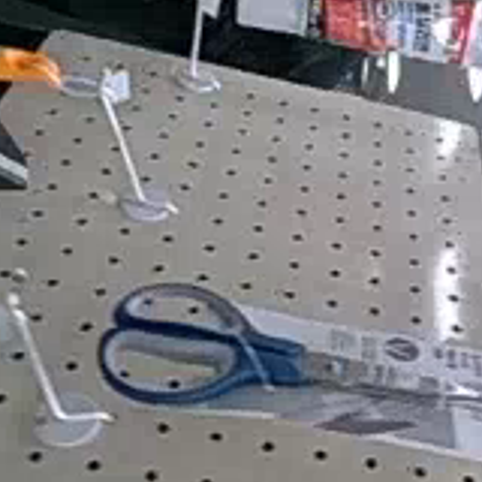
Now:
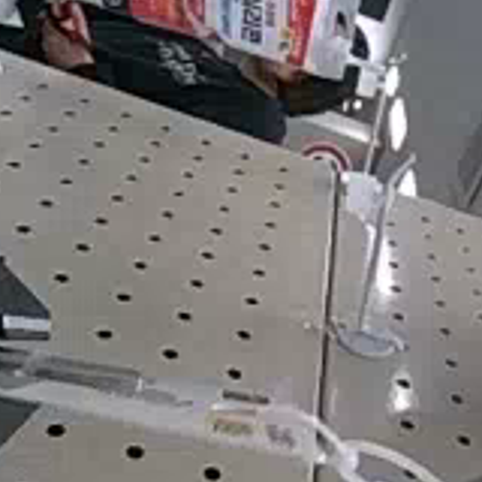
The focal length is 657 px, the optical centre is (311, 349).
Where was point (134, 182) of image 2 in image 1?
[345, 179]
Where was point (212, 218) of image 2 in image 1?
[405, 201]
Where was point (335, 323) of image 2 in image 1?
out of view
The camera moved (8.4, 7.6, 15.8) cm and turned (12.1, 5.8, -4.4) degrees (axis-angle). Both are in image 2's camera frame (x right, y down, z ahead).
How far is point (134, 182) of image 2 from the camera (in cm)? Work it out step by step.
In image 1: (345, 179)
Lens distortion: small
With the camera's turn undone = (345, 179) rotated by (-12.1, -5.8, 4.4) degrees = (286, 322)
Shift in x = 286 − 134 = 152 px
Pixels from centre = 286 − 311 = -25 px
Depth = (focal length × move right − pixels from centre × move ahead) / shift = (657 × 8.4 − (-25) × 15.8) / 152 = (5518.8 − (-395)) / 152 = 5913.8 / 152 = 38.9 cm
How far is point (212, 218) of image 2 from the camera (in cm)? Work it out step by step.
In image 1: (405, 201)
Lens distortion: small
With the camera's turn undone = (405, 201) rotated by (-12.1, -5.8, 4.4) degrees = (342, 348)
Shift in x = 342 − 212 = 130 px
Pixels from centre = 342 − 311 = 31 px
Depth = (focal length × move right − pixels from centre × move ahead) / shift = (657 × 8.4 − 31 × 15.8) / 130 = (5518.8 − 489.8) / 130 = 5029 / 130 = 38.7 cm
